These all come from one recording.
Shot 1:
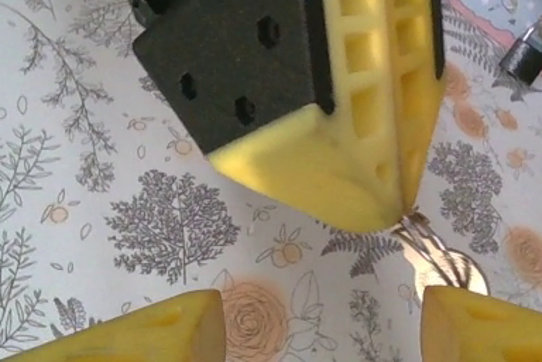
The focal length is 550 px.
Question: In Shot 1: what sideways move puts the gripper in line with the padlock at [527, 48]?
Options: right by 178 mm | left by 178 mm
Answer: right by 178 mm

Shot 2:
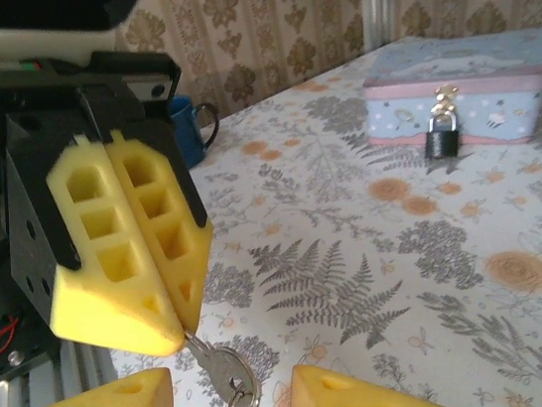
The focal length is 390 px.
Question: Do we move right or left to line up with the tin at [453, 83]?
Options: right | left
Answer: right

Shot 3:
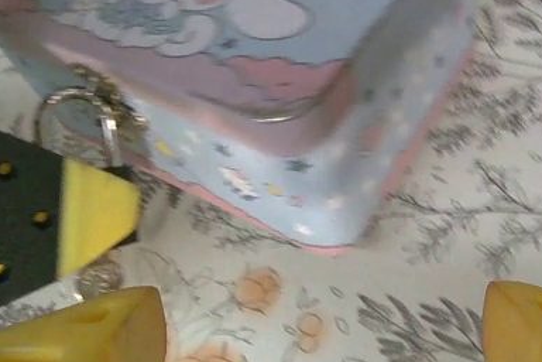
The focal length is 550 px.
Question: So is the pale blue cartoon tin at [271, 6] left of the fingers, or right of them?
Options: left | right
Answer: left

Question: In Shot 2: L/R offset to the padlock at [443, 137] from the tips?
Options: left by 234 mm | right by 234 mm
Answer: right by 234 mm

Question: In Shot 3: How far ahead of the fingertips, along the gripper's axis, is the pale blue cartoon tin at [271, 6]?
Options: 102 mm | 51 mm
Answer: 102 mm

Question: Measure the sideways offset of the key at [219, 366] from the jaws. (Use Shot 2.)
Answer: left by 3 mm

